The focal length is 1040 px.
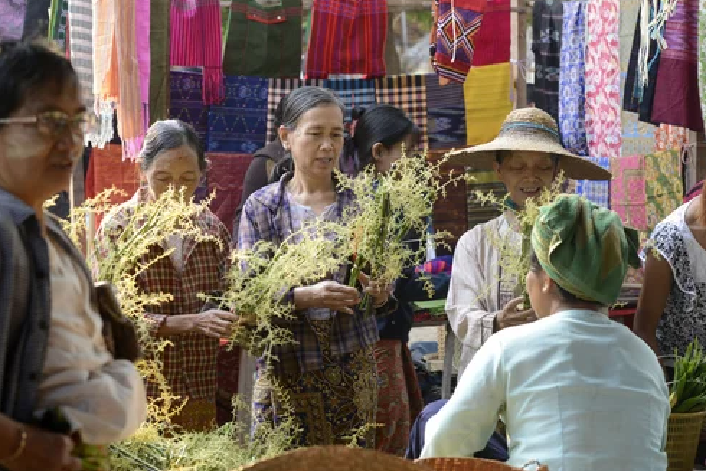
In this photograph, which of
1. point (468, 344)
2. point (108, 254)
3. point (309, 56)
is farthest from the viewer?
point (309, 56)

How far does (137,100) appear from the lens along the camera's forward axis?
5640mm

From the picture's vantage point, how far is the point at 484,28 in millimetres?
6602

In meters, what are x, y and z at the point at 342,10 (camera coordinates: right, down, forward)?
(-0.07, -1.37, 6.36)

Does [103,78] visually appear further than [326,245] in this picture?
Yes

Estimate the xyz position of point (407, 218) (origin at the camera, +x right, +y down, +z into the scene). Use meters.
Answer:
(0.20, -0.06, 3.88)

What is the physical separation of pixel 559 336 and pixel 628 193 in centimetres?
468

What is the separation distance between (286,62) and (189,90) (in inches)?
23.8

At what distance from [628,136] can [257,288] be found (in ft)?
13.5

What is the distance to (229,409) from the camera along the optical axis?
4782mm

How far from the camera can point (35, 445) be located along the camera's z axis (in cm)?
190

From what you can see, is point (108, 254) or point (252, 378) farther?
point (252, 378)

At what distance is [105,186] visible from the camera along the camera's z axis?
6.31m

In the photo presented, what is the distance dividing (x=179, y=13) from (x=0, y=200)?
4274mm

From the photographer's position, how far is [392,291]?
4.13 meters

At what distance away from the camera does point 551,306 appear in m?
2.95

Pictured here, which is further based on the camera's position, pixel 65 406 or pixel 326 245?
pixel 326 245

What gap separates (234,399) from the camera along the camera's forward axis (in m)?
3.95

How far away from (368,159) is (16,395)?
3.21 metres

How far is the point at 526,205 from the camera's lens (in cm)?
405

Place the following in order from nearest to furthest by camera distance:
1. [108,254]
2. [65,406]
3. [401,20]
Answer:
[65,406] < [108,254] < [401,20]

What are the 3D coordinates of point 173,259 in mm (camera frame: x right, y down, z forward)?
(-726, 99, 4233)

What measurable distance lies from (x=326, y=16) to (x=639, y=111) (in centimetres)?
196
